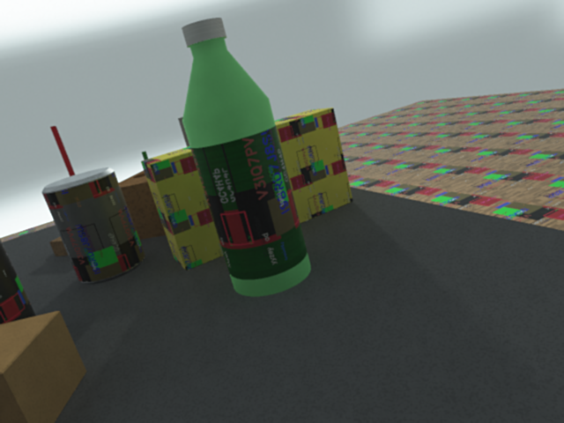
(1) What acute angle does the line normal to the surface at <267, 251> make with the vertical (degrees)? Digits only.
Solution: 90
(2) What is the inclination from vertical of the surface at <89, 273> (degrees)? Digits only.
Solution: 0
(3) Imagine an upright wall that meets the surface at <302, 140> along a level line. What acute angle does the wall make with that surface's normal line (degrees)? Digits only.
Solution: 90
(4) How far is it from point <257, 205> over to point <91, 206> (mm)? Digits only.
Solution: 209
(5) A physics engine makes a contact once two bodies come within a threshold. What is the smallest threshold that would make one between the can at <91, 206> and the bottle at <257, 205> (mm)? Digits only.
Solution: 146
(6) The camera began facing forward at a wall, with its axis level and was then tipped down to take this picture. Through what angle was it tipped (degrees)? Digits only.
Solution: 17
